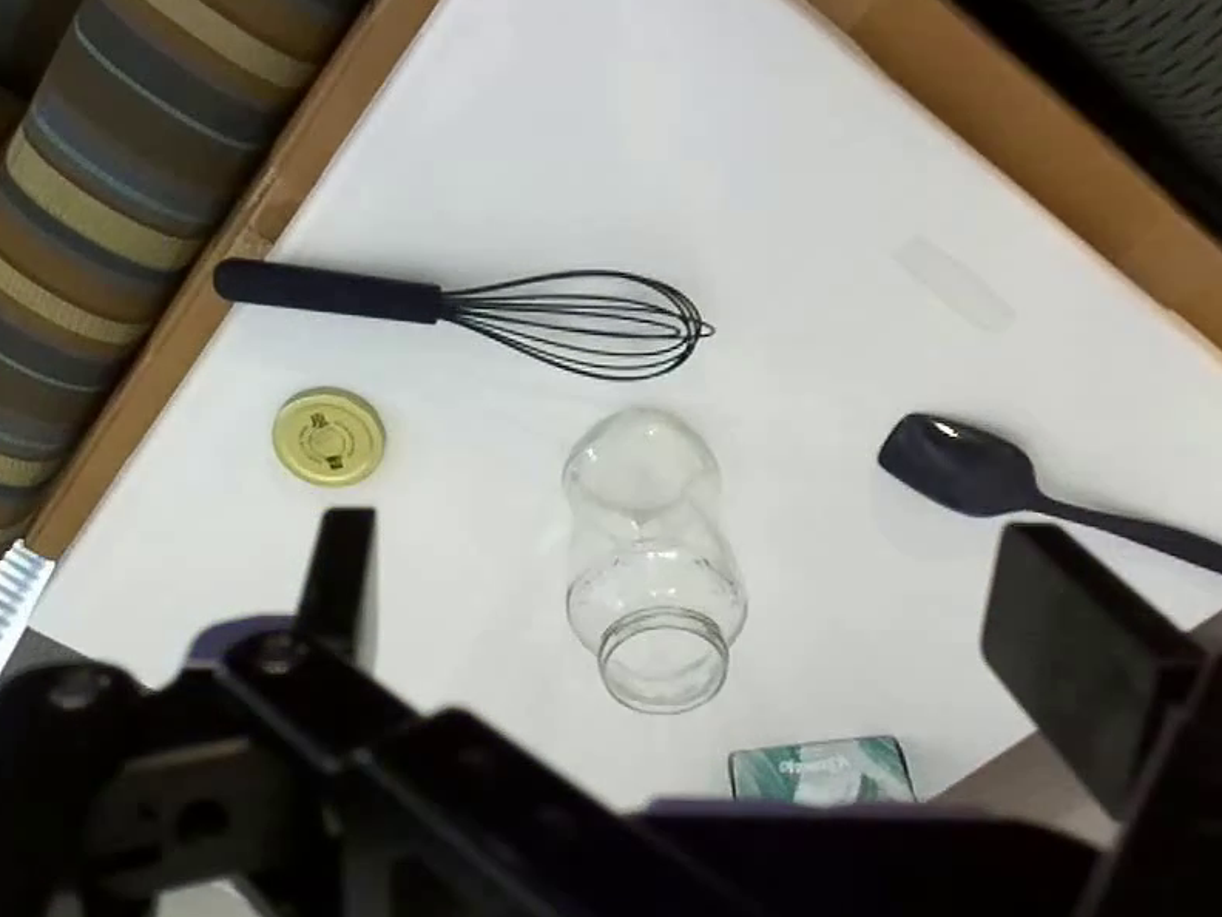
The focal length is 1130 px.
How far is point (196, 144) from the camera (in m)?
0.636
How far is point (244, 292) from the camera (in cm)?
60.0
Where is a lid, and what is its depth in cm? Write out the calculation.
Position in the image: (329, 437)
Opposite edges: (272, 436), (383, 436)
Apparent size = 383 - 272 = 111 px
Real size ≈ 6.7 cm
Distance = focal length · real size / apparent size = 1130 · 6.7 / 111 = 68.2 cm
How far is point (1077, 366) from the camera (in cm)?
63.0
